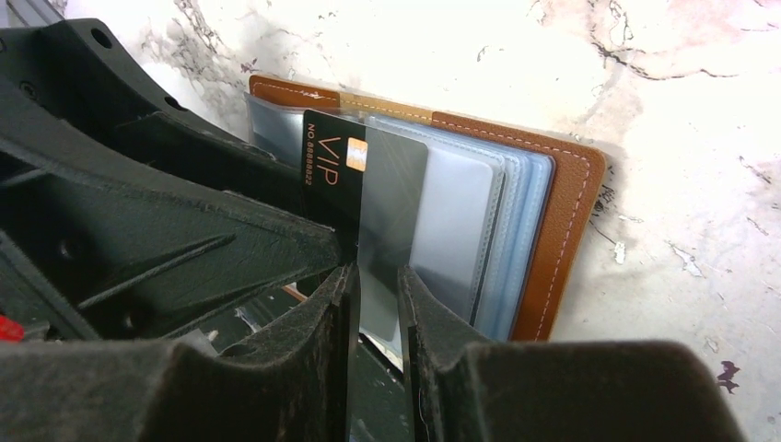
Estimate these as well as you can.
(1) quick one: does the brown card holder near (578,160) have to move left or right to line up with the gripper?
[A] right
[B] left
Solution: B
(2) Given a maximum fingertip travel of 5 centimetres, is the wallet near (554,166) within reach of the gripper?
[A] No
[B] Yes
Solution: A
